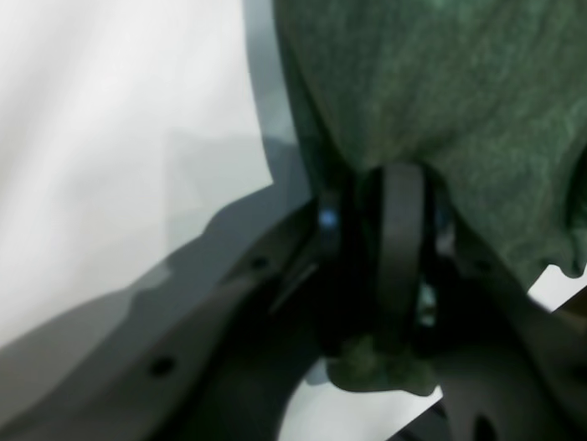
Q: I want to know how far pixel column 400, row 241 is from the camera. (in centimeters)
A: 9 centimeters
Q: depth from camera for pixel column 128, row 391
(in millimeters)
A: 64 millimeters
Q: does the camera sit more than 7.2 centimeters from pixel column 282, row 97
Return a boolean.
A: true
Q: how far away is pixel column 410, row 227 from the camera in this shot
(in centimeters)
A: 9 centimeters
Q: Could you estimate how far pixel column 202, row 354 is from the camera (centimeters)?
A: 7 centimeters
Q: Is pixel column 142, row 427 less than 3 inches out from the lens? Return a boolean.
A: true
